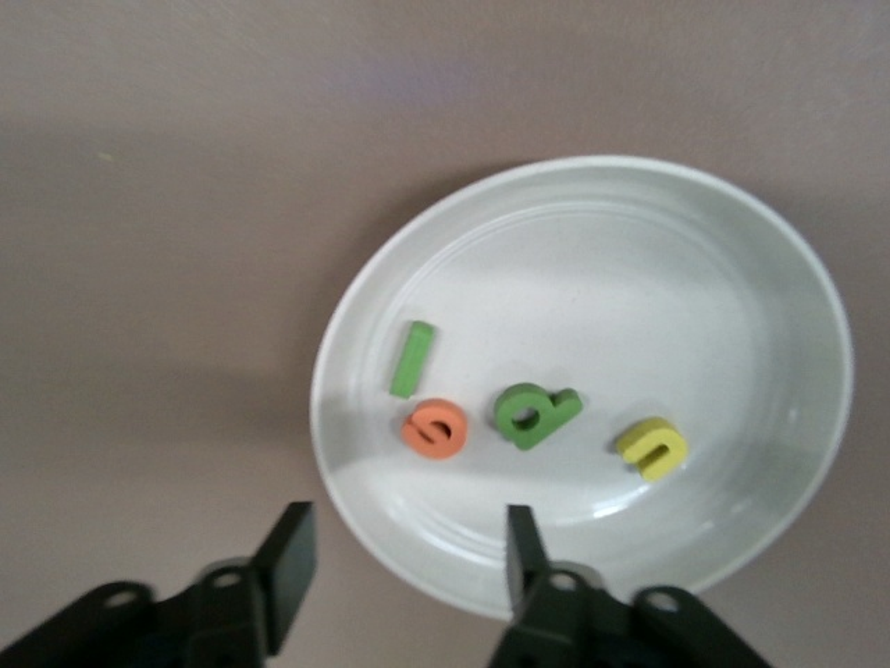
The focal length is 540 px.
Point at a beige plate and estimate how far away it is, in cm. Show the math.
Location: (723, 266)
Opposite edges: (311, 422), (851, 342)
Span in the image = √((851 − 311)² + (422 − 342)²) = 546 px
Actual span ≈ 19.3 cm
Distance = focal length × actual span / span in the image = 540 × 19.3 / 546 = 19.1 cm
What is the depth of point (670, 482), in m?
0.233
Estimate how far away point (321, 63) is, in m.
0.177
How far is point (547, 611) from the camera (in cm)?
10.4
